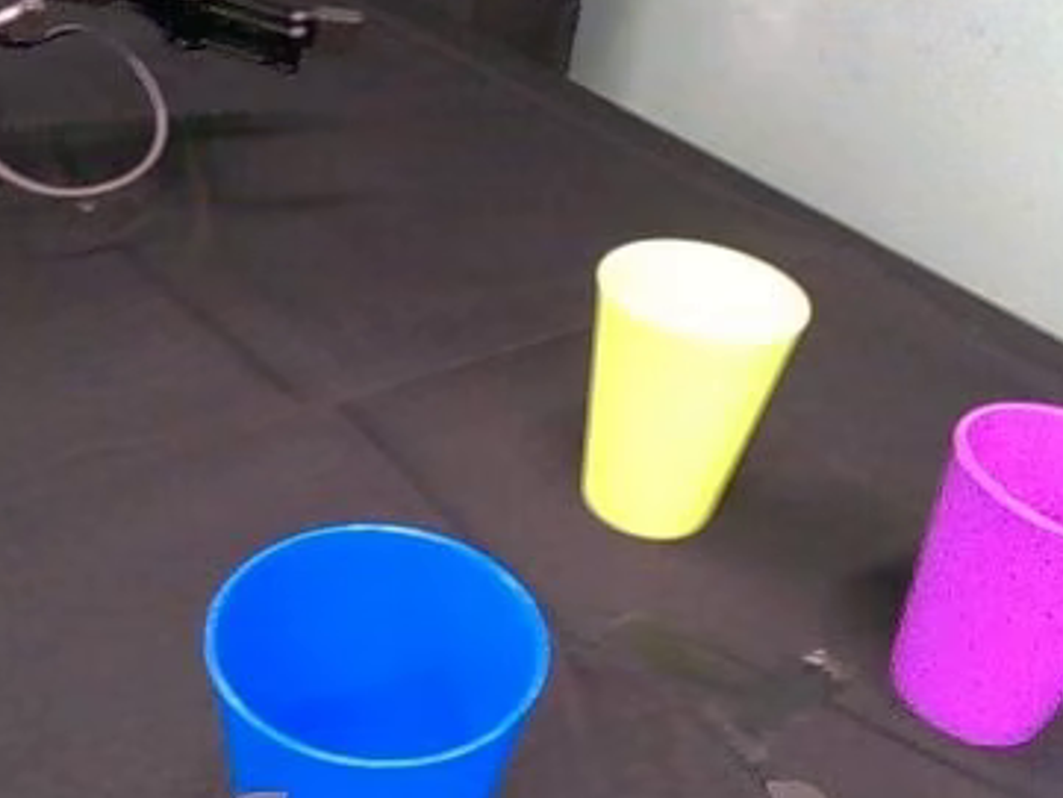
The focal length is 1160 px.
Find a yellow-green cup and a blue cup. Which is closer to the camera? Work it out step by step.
Yellow-green cup: pixel (684, 384), depth ~ 33.6 cm
Blue cup: pixel (378, 731), depth ~ 27.3 cm
Depths: 27.3 < 33.6
Closer: blue cup
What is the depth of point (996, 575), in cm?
29.1
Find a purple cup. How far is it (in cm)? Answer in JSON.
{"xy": [1043, 563], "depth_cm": 28.0}
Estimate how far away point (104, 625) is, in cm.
32.2
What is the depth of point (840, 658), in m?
0.347
